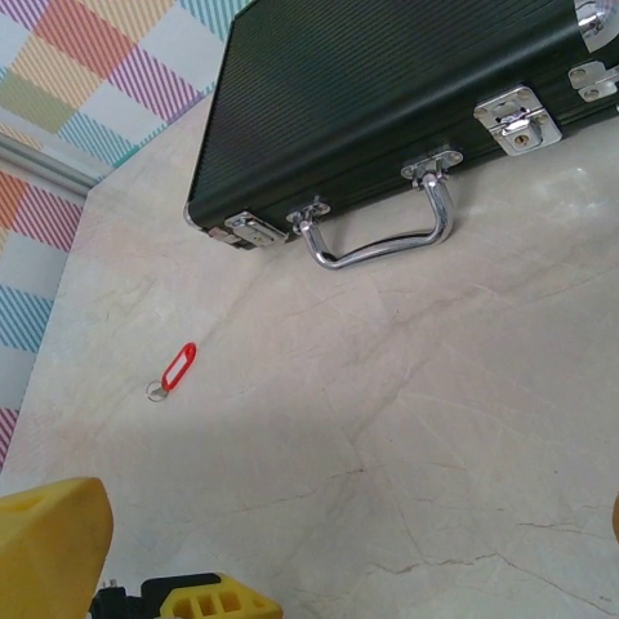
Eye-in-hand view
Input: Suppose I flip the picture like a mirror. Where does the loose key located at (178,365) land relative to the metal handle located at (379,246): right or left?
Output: Right.
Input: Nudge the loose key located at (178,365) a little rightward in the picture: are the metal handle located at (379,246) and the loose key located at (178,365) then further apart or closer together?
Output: Closer together.
